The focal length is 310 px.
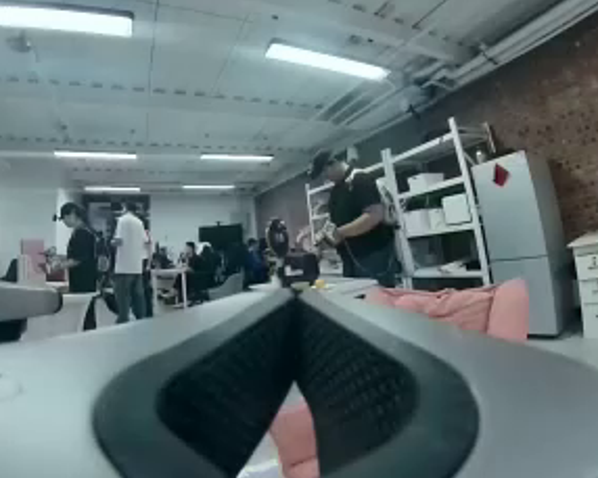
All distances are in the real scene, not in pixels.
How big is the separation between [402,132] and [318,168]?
6.778 ft

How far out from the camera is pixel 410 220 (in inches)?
129.04

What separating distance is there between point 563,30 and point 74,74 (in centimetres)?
480.6

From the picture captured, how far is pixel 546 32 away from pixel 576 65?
1.338ft

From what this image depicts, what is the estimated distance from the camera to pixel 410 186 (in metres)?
3.209

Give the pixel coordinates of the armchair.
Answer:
(473, 307)

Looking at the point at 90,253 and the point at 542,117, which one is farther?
the point at 90,253

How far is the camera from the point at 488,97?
8.919 ft

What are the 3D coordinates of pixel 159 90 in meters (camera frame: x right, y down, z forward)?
(-1.616, -1.602, 3.128)

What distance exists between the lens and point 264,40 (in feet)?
7.798

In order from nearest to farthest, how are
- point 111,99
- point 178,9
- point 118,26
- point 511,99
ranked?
point 118,26 → point 178,9 → point 511,99 → point 111,99

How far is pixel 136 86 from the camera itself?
2.969 metres

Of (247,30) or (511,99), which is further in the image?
(511,99)

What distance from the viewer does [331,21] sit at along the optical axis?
6.419 ft

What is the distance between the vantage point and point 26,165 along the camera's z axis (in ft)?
14.323

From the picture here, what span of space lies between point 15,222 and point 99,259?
2.946 m

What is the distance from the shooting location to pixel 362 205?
7.140 ft

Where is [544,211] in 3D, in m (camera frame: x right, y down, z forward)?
(1.919, -0.096, 2.139)
